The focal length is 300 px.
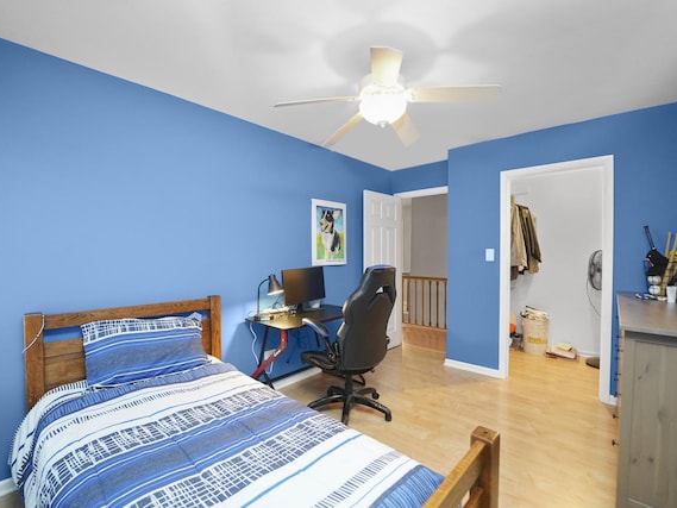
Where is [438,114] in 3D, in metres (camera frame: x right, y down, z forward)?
(0.88, -1.21, 2.61)

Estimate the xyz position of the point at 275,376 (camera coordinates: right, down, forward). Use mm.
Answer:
(-624, 1228, 3039)

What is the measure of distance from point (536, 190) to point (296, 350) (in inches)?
150

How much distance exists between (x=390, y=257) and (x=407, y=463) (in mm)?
3330

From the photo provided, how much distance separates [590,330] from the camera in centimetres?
369

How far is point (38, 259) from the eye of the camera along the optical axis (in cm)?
183

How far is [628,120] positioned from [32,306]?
454 centimetres

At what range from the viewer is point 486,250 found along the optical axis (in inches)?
129

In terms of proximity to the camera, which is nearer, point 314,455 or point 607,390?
point 314,455

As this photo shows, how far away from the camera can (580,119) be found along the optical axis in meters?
2.66

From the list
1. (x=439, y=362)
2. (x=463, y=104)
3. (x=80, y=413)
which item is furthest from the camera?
(x=439, y=362)

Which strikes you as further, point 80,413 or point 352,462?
point 80,413

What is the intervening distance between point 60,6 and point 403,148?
2.85 m

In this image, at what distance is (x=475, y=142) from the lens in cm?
326

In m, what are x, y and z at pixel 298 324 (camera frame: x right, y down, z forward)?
(-0.34, 0.60, 2.57)

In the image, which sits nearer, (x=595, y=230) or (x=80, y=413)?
(x=80, y=413)

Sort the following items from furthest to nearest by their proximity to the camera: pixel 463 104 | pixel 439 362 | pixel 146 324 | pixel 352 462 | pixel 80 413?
pixel 439 362, pixel 463 104, pixel 146 324, pixel 80 413, pixel 352 462

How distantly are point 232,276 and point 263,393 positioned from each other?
131 cm

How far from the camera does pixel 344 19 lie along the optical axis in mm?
1524

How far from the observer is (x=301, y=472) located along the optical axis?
1058 millimetres

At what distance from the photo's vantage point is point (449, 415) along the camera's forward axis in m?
2.48

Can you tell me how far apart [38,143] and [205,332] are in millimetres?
1616

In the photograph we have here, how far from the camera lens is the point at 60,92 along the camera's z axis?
1881 millimetres
